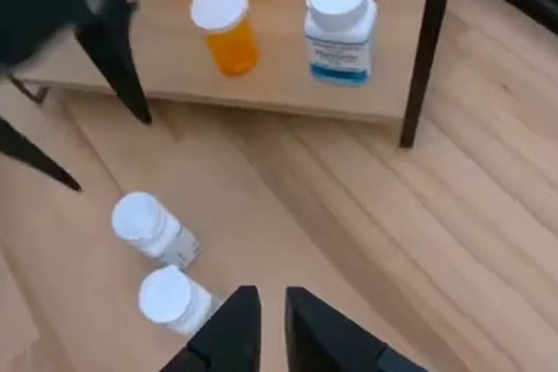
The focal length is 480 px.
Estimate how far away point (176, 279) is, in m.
0.336
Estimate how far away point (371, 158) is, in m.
0.414
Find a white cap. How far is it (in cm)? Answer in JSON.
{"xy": [220, 2], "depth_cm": 37.0}
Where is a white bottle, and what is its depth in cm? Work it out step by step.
Location: (343, 9)
Edges: (305, 27), (374, 27)
Apparent size = 374 − 305 = 69 px
Actual size ≈ 4.8 cm
Distance from the camera = focal length × actual size / apparent size = 480 × 4.8 / 69 = 33.4 cm
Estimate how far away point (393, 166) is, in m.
0.407
